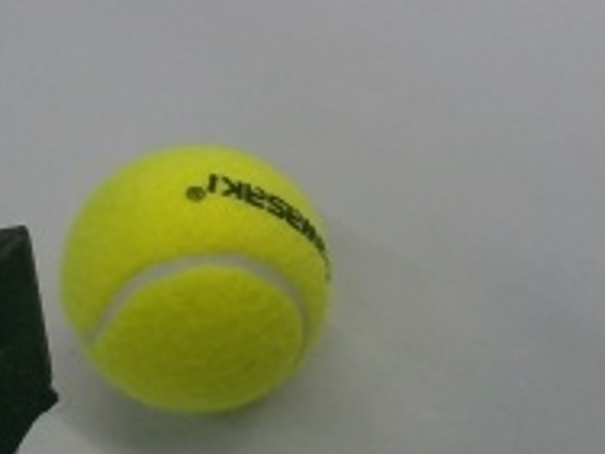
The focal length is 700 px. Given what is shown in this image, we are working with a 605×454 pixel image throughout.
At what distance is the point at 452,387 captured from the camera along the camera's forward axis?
0.647 ft

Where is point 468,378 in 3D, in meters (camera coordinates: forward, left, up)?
(0.199, -0.048, -0.044)

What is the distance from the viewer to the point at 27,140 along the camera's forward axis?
257 millimetres

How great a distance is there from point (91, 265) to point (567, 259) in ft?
0.498

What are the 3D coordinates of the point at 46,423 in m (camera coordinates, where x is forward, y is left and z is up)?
(0.188, 0.069, -0.053)

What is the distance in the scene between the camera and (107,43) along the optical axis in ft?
0.962

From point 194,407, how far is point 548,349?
0.351 feet

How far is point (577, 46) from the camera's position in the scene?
0.986 ft

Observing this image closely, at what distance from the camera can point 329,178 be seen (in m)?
0.248

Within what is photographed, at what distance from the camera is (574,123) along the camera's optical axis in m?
0.269

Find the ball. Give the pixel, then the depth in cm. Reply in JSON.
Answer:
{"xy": [197, 278], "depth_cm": 14.9}

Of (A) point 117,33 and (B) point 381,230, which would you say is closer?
(B) point 381,230

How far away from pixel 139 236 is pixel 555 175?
0.162 meters

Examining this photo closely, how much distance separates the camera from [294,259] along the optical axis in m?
0.160

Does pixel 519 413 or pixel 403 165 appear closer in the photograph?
pixel 519 413

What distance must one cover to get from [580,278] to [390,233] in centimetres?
6.3

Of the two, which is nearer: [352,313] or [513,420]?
[513,420]

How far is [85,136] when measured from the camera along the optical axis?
0.849ft
